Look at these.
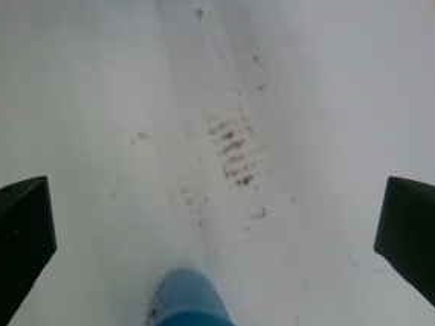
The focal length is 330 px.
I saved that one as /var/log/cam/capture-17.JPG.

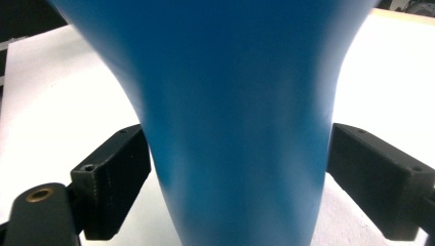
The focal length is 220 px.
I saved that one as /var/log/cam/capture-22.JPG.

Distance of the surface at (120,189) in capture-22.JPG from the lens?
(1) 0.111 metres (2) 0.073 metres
(2)

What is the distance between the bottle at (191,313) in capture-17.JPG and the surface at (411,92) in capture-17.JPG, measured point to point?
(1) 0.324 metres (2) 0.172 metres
(1)

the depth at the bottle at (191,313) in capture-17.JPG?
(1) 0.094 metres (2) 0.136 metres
(2)

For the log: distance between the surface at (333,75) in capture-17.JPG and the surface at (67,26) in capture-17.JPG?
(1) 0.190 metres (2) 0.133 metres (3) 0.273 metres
(3)

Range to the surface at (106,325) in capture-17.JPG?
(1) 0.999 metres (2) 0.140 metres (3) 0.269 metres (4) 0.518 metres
(3)

